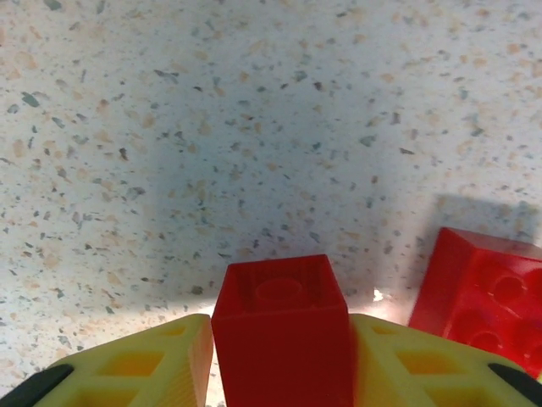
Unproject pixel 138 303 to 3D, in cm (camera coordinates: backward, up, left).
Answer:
(-10.9, -3.2, 4.4)

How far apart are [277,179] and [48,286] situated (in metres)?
0.083

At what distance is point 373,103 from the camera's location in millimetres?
94

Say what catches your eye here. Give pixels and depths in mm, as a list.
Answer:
- small red lego [281,309]: 78 mm

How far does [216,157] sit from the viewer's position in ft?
0.320

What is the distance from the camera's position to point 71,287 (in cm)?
10.8

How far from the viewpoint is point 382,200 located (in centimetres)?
10.0

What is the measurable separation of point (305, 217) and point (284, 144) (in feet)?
0.075

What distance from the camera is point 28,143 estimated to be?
9.7 centimetres

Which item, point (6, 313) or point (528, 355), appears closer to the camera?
point (528, 355)

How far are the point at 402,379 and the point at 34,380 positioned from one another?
0.216ft

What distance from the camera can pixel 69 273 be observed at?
0.351ft

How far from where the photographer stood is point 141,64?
0.300 feet

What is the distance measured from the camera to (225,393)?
0.078 meters

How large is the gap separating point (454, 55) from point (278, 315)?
8.3cm

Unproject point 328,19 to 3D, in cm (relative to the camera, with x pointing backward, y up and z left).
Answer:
(-8.8, 5.0, -1.5)
